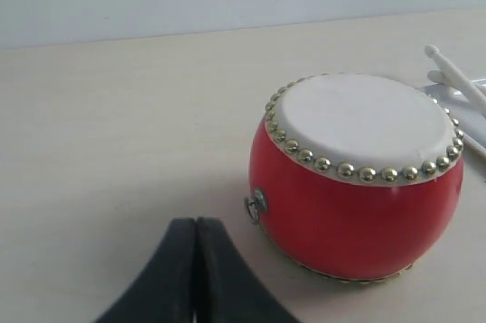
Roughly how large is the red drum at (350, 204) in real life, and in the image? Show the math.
Actual span ≈ 14.6 cm
Edge pixels: (339, 278), (370, 76)
Span in pixels = √((370 - 339)² + (278 - 76)²) = 204 px
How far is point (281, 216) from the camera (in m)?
0.30
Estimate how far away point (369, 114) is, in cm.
29.4
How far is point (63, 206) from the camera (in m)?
0.39
